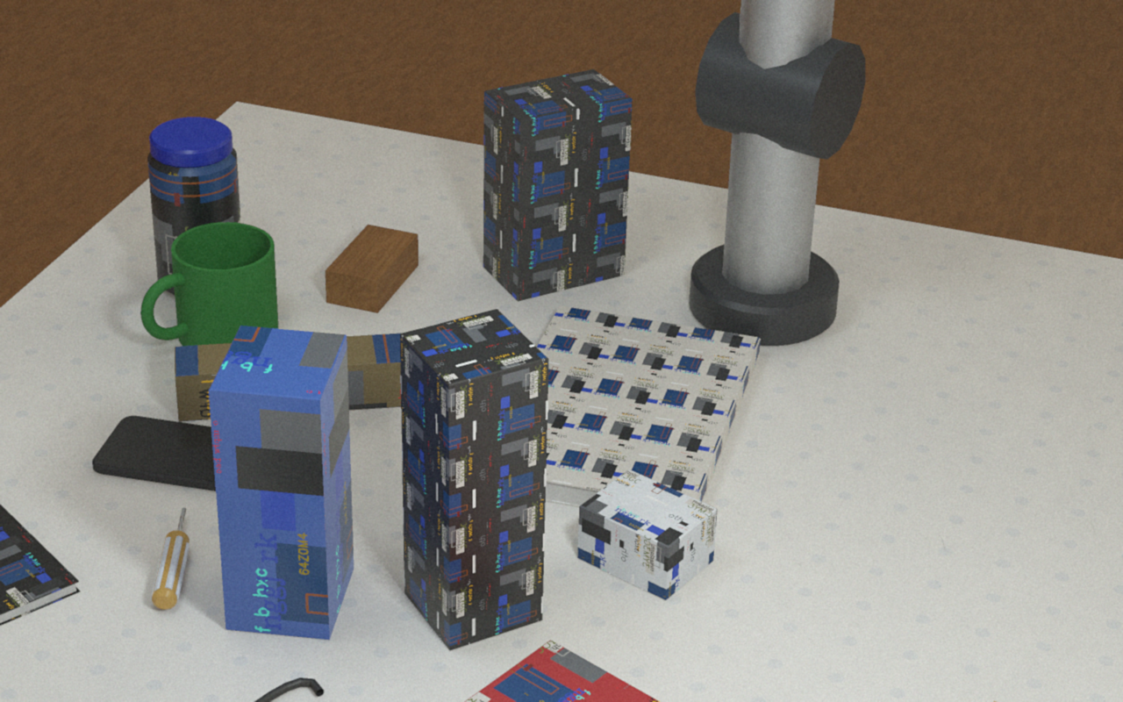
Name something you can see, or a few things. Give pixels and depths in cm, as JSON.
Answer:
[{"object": "book", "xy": [639, 401], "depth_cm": 162.0}, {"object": "screwdriver", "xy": [171, 567], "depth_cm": 143.6}]

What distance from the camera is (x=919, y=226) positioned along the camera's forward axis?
190.3 centimetres

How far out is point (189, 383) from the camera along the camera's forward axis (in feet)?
5.245

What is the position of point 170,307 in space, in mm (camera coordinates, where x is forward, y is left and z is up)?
(1756, 313, 35)

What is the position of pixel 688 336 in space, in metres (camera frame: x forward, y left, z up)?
(1.701, -0.098, 0.011)

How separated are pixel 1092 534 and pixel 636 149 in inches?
79.84

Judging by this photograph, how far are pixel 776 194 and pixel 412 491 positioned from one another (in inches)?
17.46

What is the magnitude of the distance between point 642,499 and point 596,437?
12.1 centimetres

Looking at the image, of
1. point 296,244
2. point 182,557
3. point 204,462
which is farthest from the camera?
point 296,244

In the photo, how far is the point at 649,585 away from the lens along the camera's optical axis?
4.754 ft

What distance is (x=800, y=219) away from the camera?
66.90 inches

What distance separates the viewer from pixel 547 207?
1.744 m

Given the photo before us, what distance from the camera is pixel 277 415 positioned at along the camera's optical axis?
131.7cm

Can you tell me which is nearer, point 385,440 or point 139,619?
point 139,619

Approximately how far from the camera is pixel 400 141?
2022 millimetres

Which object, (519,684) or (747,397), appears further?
(747,397)

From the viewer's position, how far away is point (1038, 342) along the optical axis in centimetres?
174.1

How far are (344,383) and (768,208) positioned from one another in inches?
17.58
